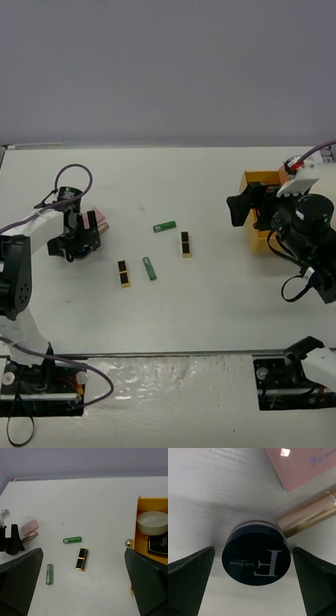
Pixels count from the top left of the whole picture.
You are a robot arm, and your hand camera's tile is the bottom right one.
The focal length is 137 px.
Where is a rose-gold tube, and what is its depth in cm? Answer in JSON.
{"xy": [323, 509], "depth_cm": 10.9}
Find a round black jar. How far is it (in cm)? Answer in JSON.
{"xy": [257, 558], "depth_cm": 12.4}
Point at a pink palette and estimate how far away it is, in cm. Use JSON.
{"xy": [309, 466], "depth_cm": 10.4}
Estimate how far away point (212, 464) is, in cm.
10.9
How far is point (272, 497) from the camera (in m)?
0.121
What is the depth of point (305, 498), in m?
0.121
